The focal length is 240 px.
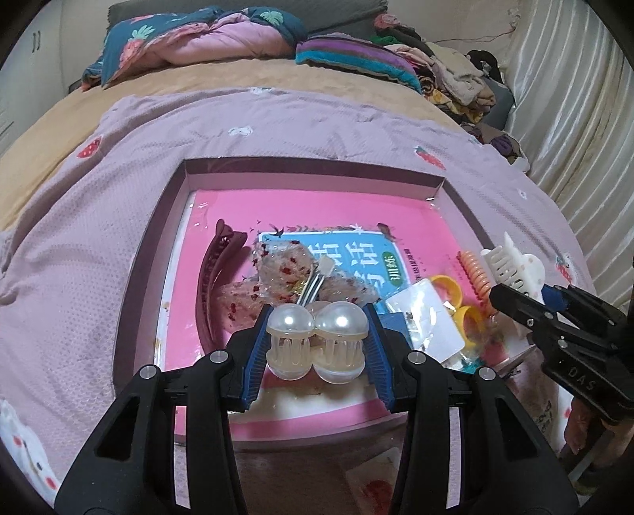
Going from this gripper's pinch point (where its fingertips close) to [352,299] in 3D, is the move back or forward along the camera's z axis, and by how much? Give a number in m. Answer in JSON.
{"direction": "forward", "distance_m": 0.020}

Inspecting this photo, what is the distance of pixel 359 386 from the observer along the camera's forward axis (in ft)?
0.454

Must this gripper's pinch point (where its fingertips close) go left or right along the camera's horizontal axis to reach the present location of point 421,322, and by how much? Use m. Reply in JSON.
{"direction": "right", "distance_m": 0.076}

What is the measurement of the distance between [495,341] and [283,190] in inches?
10.20

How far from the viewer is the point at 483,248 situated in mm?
215

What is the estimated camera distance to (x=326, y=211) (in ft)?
0.769

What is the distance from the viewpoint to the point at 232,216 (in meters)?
0.211

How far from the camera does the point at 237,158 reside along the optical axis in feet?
0.704

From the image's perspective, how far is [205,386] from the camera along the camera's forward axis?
0.200ft

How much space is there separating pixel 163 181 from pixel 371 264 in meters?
0.226

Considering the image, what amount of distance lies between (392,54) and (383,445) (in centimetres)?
132.0

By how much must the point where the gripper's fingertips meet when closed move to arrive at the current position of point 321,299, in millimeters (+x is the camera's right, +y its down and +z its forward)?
(3, -7, 14)

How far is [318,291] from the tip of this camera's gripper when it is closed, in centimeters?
1.9

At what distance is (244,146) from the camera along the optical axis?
27.7 centimetres

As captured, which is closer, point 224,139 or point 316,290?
point 316,290

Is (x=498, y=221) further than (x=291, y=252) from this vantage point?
Yes

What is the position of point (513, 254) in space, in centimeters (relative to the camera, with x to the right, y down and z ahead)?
(13.2, 0.1, 12.5)

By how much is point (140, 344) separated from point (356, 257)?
0.174m

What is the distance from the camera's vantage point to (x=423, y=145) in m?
0.399

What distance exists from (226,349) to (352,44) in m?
1.193

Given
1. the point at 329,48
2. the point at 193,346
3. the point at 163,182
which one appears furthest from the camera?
the point at 329,48

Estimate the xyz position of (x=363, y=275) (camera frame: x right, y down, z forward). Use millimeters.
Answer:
(37, 18, 192)

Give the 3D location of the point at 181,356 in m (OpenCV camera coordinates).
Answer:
(-0.087, 0.067, 0.130)

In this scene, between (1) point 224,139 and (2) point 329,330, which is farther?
(1) point 224,139

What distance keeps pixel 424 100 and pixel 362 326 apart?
1.048 meters

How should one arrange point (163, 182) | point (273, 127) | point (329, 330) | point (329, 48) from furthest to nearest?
1. point (329, 48)
2. point (273, 127)
3. point (163, 182)
4. point (329, 330)

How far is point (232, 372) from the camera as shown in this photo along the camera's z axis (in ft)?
0.236
